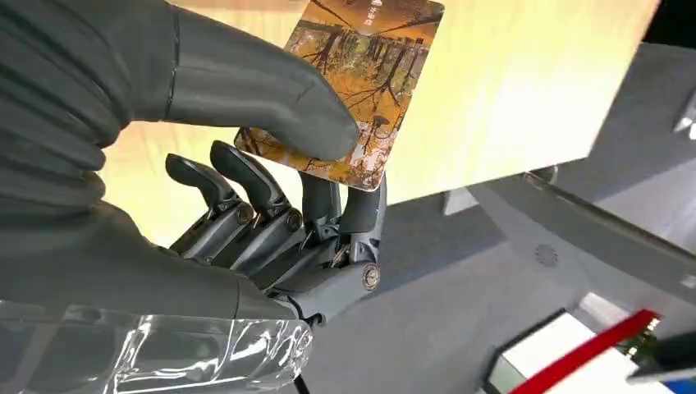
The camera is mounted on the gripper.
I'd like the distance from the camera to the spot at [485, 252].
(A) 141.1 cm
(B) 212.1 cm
B
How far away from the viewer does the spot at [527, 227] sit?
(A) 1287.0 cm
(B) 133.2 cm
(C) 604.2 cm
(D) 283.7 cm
B
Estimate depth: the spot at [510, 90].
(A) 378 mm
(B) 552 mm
A
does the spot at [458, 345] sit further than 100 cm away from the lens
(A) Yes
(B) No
A
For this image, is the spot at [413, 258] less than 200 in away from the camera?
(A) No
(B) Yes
B
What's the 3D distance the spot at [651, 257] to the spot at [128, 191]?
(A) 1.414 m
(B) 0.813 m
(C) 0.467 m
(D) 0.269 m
A
